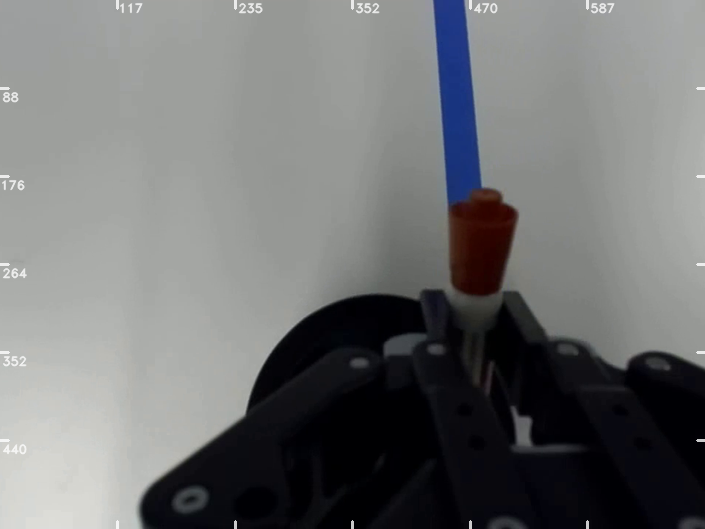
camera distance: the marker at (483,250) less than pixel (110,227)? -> Yes.
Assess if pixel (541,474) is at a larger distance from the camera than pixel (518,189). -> No.
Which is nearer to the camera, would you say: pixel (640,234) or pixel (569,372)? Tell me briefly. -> For pixel (640,234) versus pixel (569,372), closer to the camera is pixel (569,372).
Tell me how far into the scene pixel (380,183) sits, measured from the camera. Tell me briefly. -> The camera sees pixel (380,183) at a depth of 327 millimeters.
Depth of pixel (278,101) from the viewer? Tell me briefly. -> Pixel (278,101) lies at roughly 330 millimeters from the camera.
